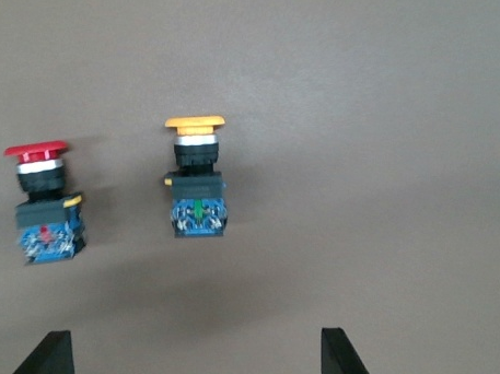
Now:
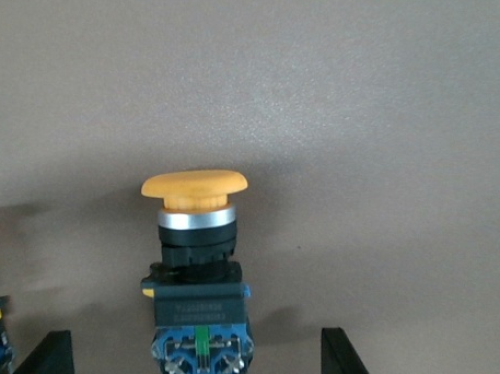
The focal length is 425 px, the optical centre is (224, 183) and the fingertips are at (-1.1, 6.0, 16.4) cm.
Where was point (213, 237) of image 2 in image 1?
[205, 150]
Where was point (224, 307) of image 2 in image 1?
[210, 189]
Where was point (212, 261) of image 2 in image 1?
[204, 164]
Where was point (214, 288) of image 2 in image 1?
[205, 179]
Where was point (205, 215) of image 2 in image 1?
[200, 138]
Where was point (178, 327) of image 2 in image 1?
[184, 201]
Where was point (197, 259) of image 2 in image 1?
[196, 162]
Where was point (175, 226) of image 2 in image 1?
[183, 144]
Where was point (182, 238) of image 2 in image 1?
[187, 150]
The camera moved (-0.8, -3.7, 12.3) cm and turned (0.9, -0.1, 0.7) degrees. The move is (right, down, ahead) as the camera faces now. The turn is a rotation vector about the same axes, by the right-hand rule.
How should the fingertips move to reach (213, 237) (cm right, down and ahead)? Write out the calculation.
Match in image 1: (205, 150)
Lens distortion: small
With the camera's turn undone = (205, 150) rotated by (-0.9, 0.1, -0.7) degrees = (205, 157)
Shift in y = 157 - 237 = -80 px
Pixels from centre = 157 - 183 = -26 px
Depth = (focal length * move down - pixels from centre * move ahead) / shift = (425 * (-3.7) - (-26) * 12.3) / (-80) = (-1572.5 - (-319.8)) / (-80) = -1252.7 / (-80) = 15.7 cm
Right of the camera = (x - centre x) * depth / focal length = (213 - 224) * 15.7 / 425 = -0.4 cm
Down from the camera = (y - centre y) * depth / focal length = (237 - 183) * 15.7 / 425 = 2.0 cm
Offset = (right, down, depth) - fingertips = (-0.4, 2.0, 15.7) - (-1.1, 6.0, 16.4) = (0.7, -4.0, -0.7) cm
If I closed now, would that point be between the fingertips? no
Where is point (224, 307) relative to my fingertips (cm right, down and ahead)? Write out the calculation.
Match in image 1: (210, 189)
Lens distortion: small
With the camera's turn undone = (210, 189) rotated by (-0.9, 0.1, -0.7) degrees = (211, 196)
Shift in y = 196 - 307 = -111 px
Pixels from centre = 196 - 183 = 13 px
Depth = (focal length * move down - pixels from centre * move ahead) / shift = (425 * (-3.7) - 13 * 12.3) / (-111) = (-1572.5 - 159.9) / (-111) = -1732.4 / (-111) = 15.6 cm
Right of the camera = (x - centre x) * depth / focal length = (224 - 224) * 15.6 / 425 = 0.0 cm
Down from the camera = (y - centre y) * depth / focal length = (307 - 183) * 15.6 / 425 = 4.6 cm
Offset = (right, down, depth) - fingertips = (0.0, 4.6, 15.6) - (-1.1, 6.0, 16.4) = (1.1, -1.4, -0.8) cm
If I closed now, would that point be between the fingertips? maybe
